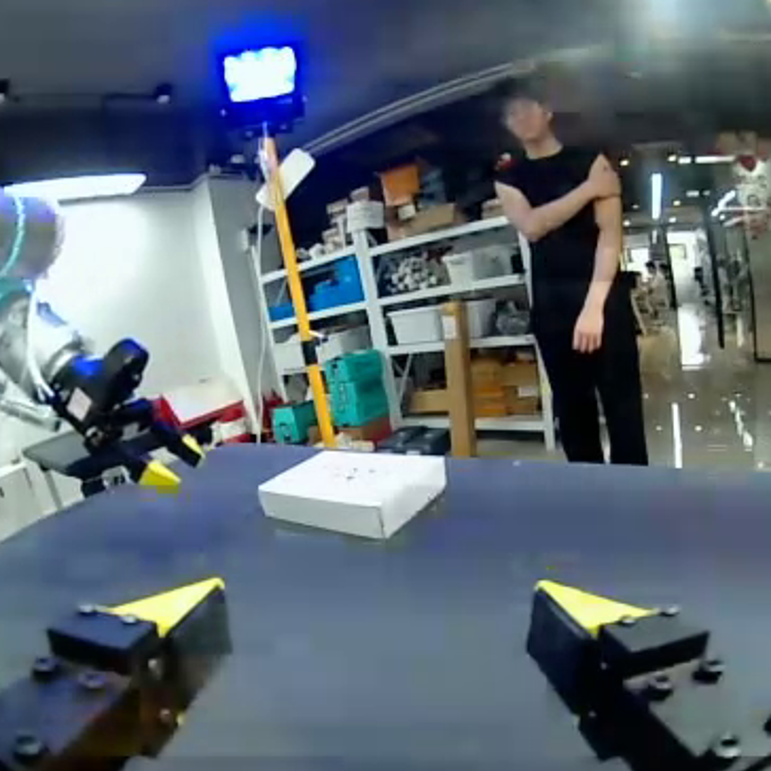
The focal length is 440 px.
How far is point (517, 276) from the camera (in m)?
2.413
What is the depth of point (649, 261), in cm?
445.2
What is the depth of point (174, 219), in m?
3.377
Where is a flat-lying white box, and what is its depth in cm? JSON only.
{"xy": [339, 490], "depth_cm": 52.0}
